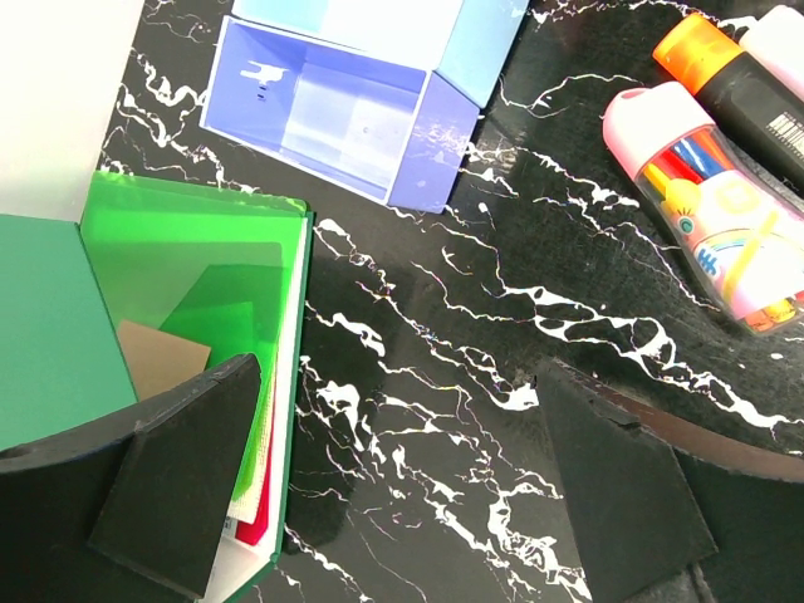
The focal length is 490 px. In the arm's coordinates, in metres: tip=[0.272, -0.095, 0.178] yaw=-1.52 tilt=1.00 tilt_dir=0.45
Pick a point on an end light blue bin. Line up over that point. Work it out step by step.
End light blue bin: pixel (381, 128)
Spot straight below the gripper: (543, 345)
Offset right in the image: about -0.114 m
Offset up in the image: about 0.150 m
Image right, in the arm's axes = (cos(yaw), sin(yaw)) = (cos(-1.52), sin(-1.52)) = (0.051, -0.999)
Image up, in the arm's axes = (-sin(yaw), cos(yaw)) = (0.999, 0.051)
Move = offset right * image right + offset up * image up = -0.114 * (0.051, -0.999) + 0.150 * (0.999, 0.051) = (0.144, 0.122) m
Goal = tip + move = (0.272, -0.095) + (0.144, 0.122) = (0.416, 0.027) m
Distance to move = sqrt(0.144^2 + 0.122^2) = 0.189 m
Lined up to begin with (within 0.02 m)? 0.189 >= 0.02, so no
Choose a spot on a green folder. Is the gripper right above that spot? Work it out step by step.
Green folder: pixel (65, 373)
Spot straight below the gripper: (543, 345)
Offset right in the image: about -0.188 m
Offset up in the image: about -0.014 m
Image right, in the arm's axes = (cos(yaw), sin(yaw)) = (cos(-1.52), sin(-1.52)) = (0.051, -0.999)
Image up, in the arm's axes = (-sin(yaw), cos(yaw)) = (0.999, 0.051)
Move = offset right * image right + offset up * image up = -0.188 * (0.051, -0.999) + (-0.014) * (0.999, 0.051) = (-0.024, 0.187) m
Goal = tip + move = (0.272, -0.095) + (-0.024, 0.187) = (0.248, 0.092) m
Distance to move = sqrt((-0.024)^2 + 0.187^2) = 0.189 m
Lined up (within 0.02 m)? 0.189 >= 0.02, so no
